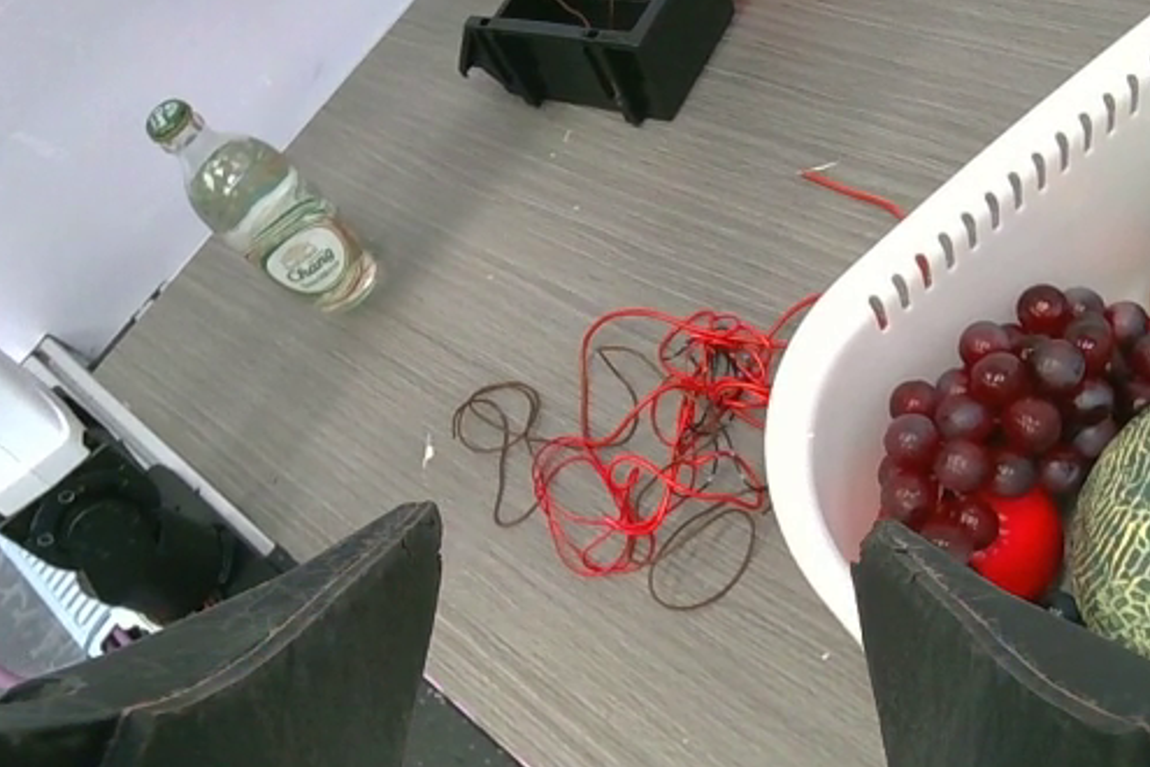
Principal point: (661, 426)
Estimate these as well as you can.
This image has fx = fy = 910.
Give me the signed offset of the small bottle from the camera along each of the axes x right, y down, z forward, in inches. -9.6, -5.4, 21.2
